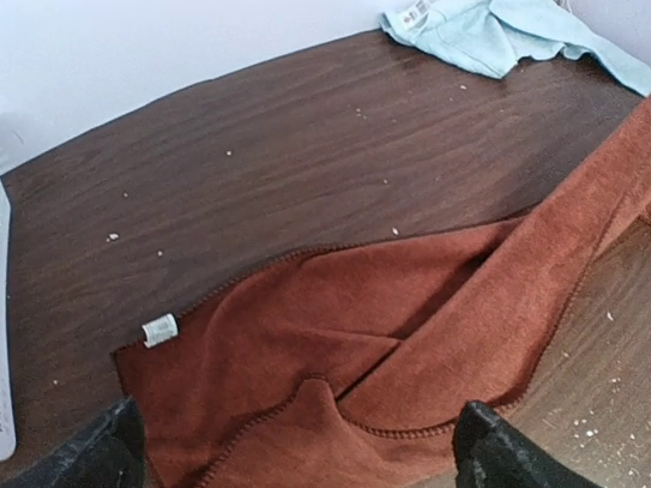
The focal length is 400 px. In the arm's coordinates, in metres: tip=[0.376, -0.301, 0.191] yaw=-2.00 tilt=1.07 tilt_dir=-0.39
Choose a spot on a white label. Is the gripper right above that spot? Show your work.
White label: at (160, 330)
Where the gripper would land: (315, 460)
Error right in the picture ~ -0.112 m
Error up in the picture ~ 0.087 m
Picture right, in the arm's axes = (cos(yaw), sin(yaw)) = (cos(-2.00), sin(-2.00)) = (-0.416, -0.909)
Picture up, in the arm's axes = (-sin(yaw), cos(yaw)) = (0.909, -0.416)
Move = error right * picture right + error up * picture up = -0.112 * (-0.416, -0.909) + 0.087 * (0.909, -0.416) = (0.126, 0.066) m
Goal = tip + move = (0.376, -0.301) + (0.126, 0.066) = (0.502, -0.235) m
Length of the move = sqrt(0.126**2 + 0.066**2) = 0.142 m
Lined up (within 0.02 m)? 0.142 >= 0.02, so no
